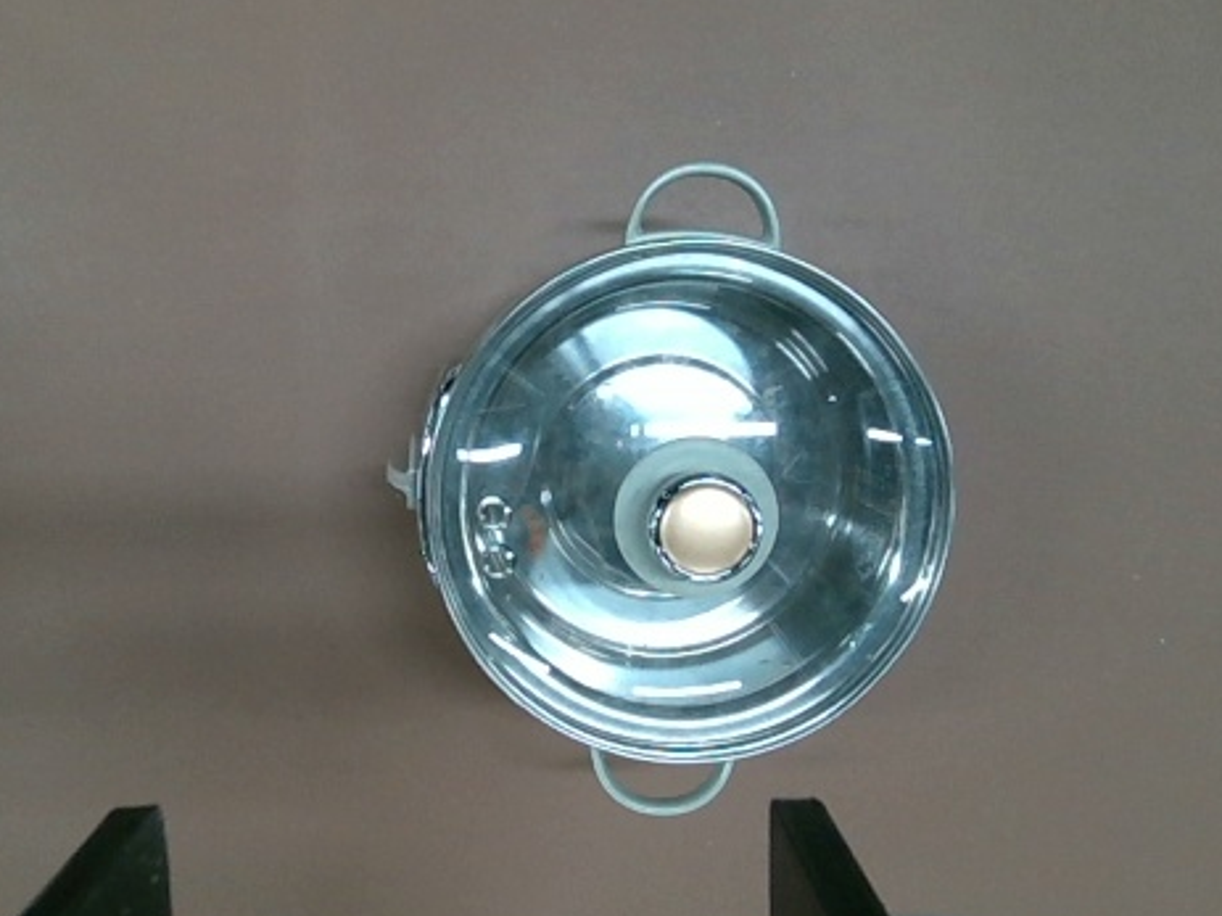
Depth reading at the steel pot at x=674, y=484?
Around 431mm
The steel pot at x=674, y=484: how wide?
Around 250mm
